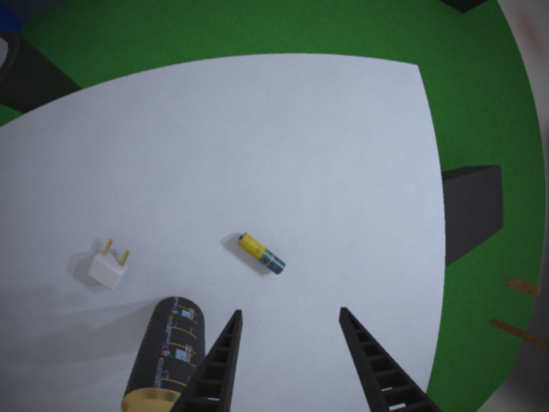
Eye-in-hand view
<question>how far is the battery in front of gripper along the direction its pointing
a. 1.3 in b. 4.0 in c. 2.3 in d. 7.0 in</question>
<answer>b.</answer>
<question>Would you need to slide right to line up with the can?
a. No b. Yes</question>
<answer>a.</answer>
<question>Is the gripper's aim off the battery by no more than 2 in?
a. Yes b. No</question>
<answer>a.</answer>
